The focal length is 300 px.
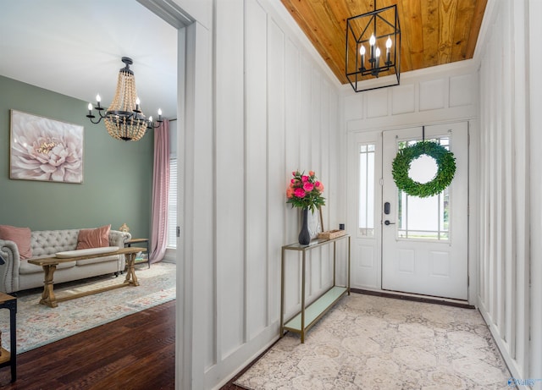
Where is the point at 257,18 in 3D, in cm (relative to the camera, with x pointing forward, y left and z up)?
(241, 10, 142)

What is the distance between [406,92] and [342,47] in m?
1.28

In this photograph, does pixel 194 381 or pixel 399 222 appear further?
pixel 399 222

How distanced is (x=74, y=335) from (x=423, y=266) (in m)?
3.96

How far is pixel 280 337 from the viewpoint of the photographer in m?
2.64

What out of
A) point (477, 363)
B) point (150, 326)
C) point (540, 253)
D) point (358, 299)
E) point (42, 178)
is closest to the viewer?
point (540, 253)

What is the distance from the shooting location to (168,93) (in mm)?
4910

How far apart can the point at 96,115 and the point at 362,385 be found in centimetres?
562

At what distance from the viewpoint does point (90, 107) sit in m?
3.60

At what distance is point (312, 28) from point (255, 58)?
1043 mm

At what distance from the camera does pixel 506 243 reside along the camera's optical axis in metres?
2.26

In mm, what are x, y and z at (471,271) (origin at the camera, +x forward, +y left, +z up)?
(3680, -2444, -930)

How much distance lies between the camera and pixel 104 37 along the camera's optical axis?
3250 millimetres

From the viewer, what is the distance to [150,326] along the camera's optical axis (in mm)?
2953

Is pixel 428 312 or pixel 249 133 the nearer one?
pixel 249 133

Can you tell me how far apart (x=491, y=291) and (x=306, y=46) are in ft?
9.87

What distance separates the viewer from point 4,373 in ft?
6.92

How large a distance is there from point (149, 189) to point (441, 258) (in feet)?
17.9

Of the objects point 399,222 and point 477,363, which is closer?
point 477,363

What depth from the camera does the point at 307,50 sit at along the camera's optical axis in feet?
10.8

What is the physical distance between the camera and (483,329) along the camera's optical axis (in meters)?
2.87

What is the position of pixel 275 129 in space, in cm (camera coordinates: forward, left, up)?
(266, -4, 58)

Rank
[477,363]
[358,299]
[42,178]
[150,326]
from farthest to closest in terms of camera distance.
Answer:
[42,178] > [358,299] > [150,326] > [477,363]
